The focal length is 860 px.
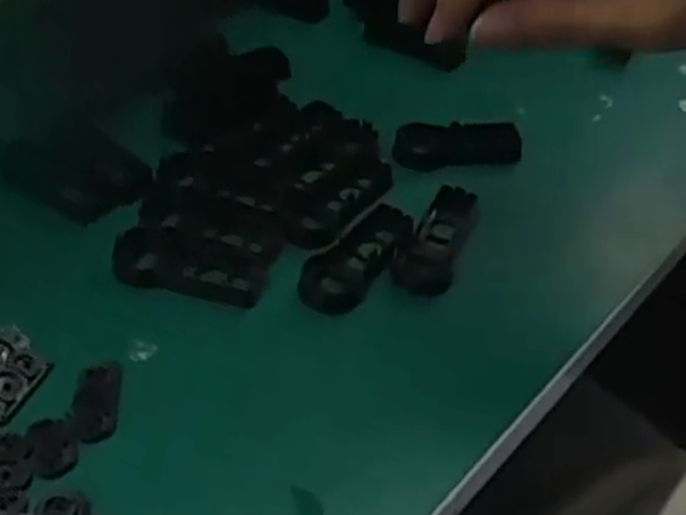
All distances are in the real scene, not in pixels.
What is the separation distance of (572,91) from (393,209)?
0.360 ft

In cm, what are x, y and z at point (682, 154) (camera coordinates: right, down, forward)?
(17.5, -5.3, 44.1)

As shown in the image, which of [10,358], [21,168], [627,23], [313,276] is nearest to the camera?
[627,23]

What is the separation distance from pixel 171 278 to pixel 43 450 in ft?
0.250

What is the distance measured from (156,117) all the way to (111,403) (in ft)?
0.486

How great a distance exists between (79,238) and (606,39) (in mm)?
199

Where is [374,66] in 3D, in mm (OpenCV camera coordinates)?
(16, -96, 434)

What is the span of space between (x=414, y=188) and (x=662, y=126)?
146mm

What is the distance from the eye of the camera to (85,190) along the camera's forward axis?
13.53 inches

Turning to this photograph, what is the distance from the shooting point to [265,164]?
1.174 feet

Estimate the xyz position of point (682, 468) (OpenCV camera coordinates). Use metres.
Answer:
(0.196, 0.121, 0.496)

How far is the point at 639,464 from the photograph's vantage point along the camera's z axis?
1.619 ft

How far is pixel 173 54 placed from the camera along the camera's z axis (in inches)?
15.92

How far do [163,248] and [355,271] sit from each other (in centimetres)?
7.1

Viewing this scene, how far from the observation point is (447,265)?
1.063 feet

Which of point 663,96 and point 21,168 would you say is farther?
point 663,96

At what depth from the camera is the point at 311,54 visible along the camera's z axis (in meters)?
0.457

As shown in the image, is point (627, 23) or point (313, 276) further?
point (313, 276)

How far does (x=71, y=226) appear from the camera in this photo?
1.084 feet

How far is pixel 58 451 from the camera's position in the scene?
26.2 cm

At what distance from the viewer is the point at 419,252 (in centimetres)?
32.8

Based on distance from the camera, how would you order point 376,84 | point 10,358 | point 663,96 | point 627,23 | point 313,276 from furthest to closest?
point 376,84
point 663,96
point 313,276
point 10,358
point 627,23
